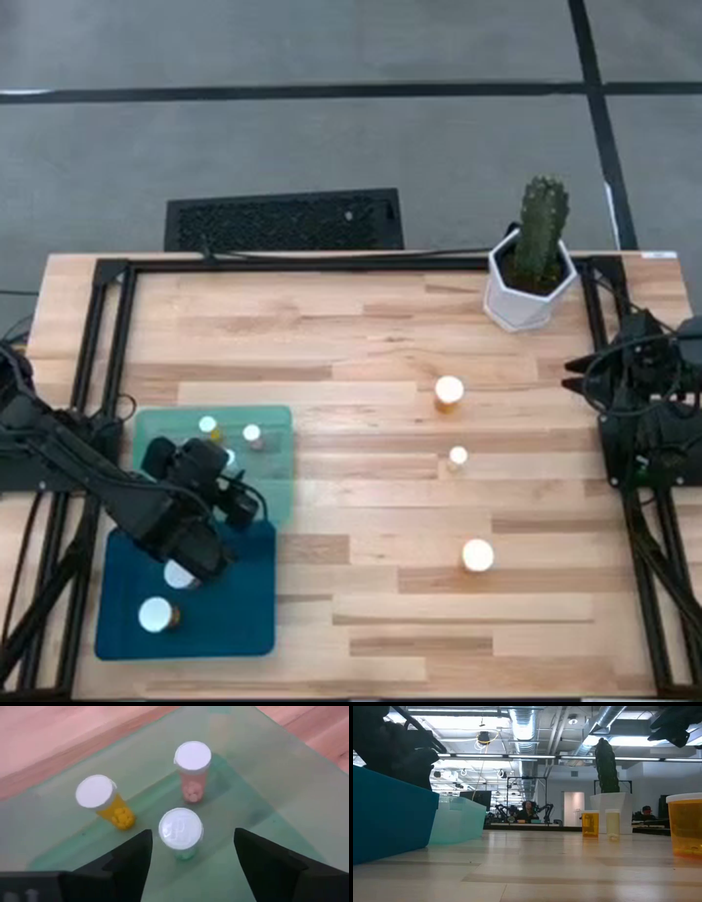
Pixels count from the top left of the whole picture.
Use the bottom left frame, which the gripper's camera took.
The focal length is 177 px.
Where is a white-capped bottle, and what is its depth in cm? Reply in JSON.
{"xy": [181, 830], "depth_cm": 11.2}
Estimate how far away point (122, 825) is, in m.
0.170
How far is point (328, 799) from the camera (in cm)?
17.6
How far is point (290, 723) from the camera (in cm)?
21.9
